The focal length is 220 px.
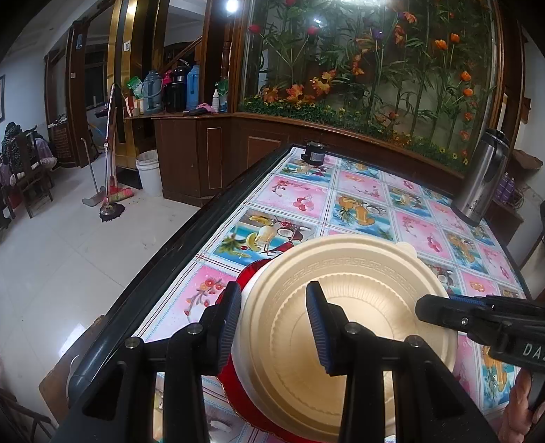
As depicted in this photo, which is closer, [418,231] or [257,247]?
[257,247]

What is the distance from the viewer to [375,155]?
1.17m

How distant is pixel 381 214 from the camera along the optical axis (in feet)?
1.36

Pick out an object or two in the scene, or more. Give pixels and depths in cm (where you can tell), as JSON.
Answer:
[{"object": "table", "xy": [362, 195], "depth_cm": 47.2}, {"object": "steel thermos", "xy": [484, 177]}, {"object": "cream bowl", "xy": [373, 307], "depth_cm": 14.6}, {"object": "white bucket", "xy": [149, 170], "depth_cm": 158.3}, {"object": "small dark jar", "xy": [314, 153], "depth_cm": 56.9}]

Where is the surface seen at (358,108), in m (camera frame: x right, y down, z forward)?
(0.540, -0.716, 1.143)

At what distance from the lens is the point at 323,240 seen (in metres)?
0.16

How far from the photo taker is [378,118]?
113.1 cm

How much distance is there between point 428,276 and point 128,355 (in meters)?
0.19

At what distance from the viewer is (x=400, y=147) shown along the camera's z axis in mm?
1120

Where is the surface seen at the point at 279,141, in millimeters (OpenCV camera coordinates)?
(46, -522, 1336)

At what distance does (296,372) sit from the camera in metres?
0.11

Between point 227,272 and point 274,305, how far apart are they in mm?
142

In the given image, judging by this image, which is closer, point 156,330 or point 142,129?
point 156,330

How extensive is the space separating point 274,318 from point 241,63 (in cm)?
152.0

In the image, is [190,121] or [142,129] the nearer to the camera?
[190,121]

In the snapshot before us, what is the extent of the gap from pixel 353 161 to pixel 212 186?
1201 mm

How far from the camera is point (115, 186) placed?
1722 millimetres

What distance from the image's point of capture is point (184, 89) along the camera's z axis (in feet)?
4.24
